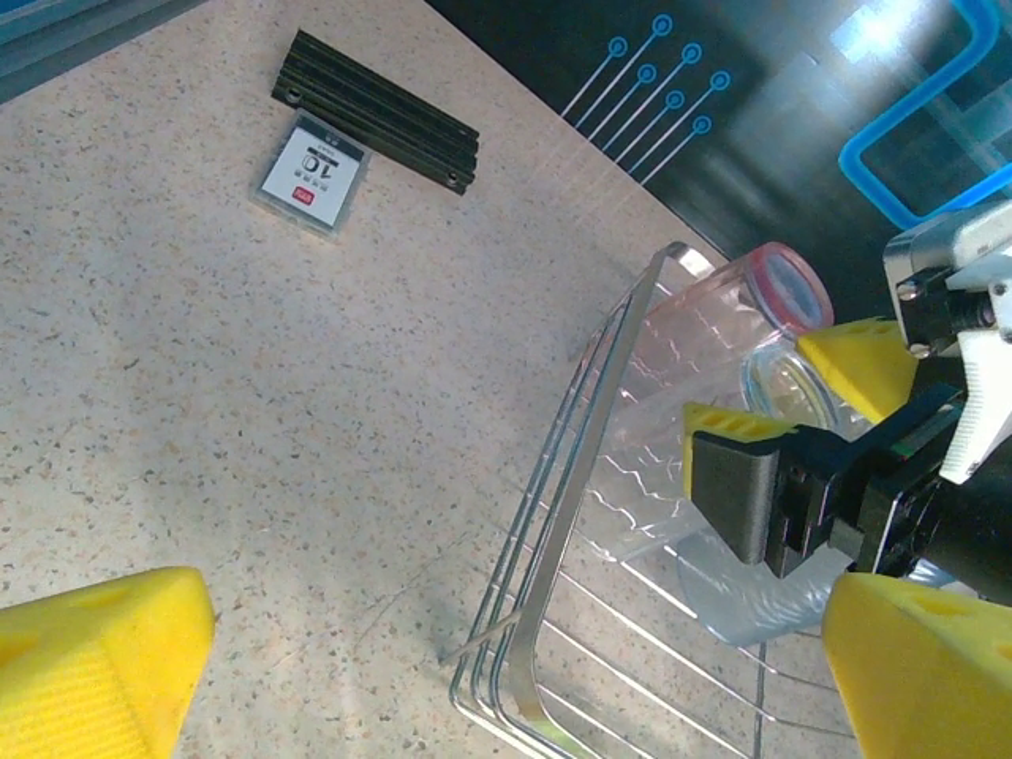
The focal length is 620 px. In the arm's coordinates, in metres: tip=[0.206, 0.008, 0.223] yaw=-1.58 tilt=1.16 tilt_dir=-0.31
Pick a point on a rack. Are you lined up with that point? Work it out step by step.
Rack: at (585, 660)
Where the gripper would land if lowered straight down: (210, 711)
Error right in the image ≈ 0.195 m
Error up in the image ≈ 0.039 m
Image right, in the arm's axes = (cos(yaw), sin(yaw)) = (cos(-1.58), sin(-1.58)) = (-0.009, -1.000)
Image up, in the arm's axes = (-sin(yaw), cos(yaw)) = (1.000, -0.009)
Move = error right * image right + error up * image up = 0.195 * (-0.009, -1.000) + 0.039 * (1.000, -0.009) = (0.037, -0.195) m
New position = tip + move = (0.206, 0.008) + (0.037, -0.195) = (0.243, -0.187) m
Length of the move = sqrt(0.037^2 + (-0.195)^2) = 0.198 m
Lined up (within 0.02 m)? 0.198 >= 0.02, so no
